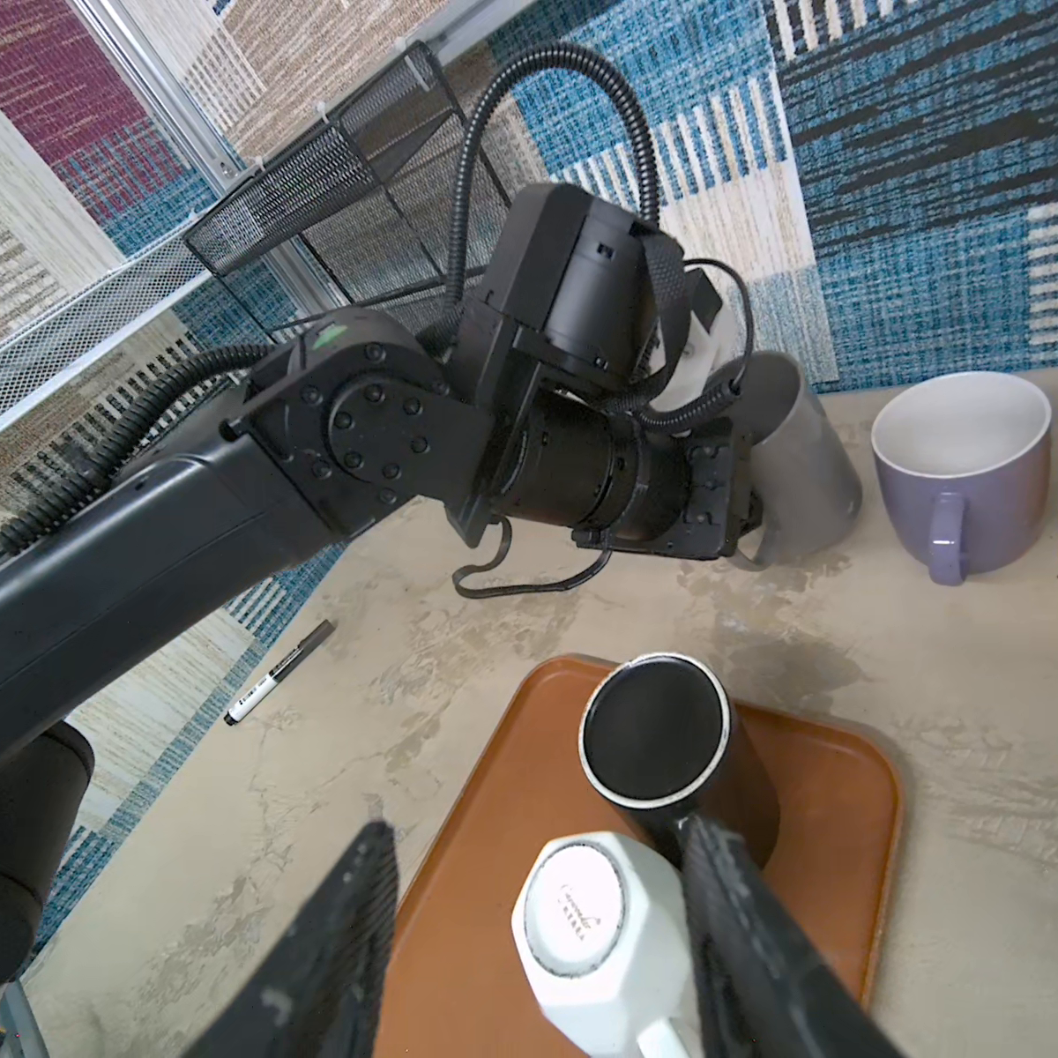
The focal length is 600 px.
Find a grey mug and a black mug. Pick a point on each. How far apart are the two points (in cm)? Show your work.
Grey mug: at (818, 497), depth ≈ 40.5 cm
Black mug: at (671, 762), depth ≈ 28.0 cm
Difference in the image plane ≈ 17.6 cm
Depth difference = 40.5 - 28.0 = 12.5 cm
Distance = √(difference in the image plane² + depth difference²) = √(17.6² + 12.5²) = 21.6 cm
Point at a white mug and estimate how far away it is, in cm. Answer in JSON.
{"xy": [600, 905], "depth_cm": 23.9}
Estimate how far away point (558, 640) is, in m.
0.51
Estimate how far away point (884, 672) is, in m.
0.36
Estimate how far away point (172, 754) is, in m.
0.73
